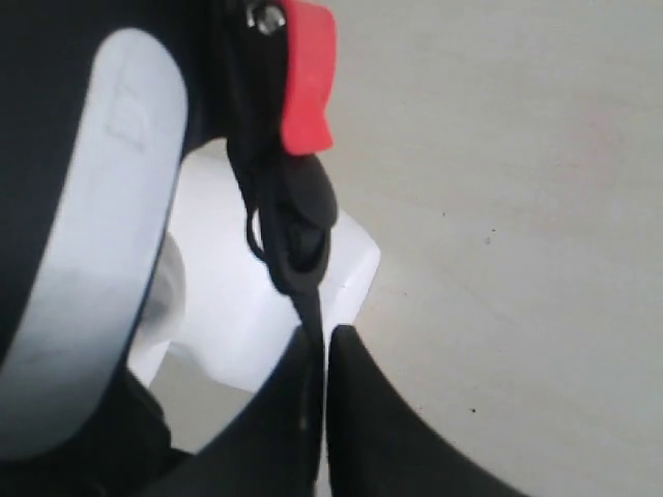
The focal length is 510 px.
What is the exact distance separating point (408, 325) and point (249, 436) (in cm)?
27.7

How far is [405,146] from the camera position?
1.205 ft

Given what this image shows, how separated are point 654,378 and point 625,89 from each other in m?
0.178

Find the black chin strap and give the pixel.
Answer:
(300, 239)

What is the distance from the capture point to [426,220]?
352 millimetres

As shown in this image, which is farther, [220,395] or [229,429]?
[220,395]

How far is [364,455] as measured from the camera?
6.9cm

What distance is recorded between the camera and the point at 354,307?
34.9 centimetres

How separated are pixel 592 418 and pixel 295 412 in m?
0.280

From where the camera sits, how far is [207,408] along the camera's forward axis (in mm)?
370

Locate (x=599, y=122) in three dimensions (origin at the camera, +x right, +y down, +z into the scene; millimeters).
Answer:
(172, -68, 330)

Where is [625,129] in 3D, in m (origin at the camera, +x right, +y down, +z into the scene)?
(0.185, -0.062, 0.324)

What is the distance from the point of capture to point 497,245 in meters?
0.333

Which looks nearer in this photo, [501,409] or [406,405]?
[406,405]

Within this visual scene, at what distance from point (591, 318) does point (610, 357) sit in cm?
2.4

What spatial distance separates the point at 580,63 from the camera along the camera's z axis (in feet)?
1.118

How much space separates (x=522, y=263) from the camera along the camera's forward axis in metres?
0.327
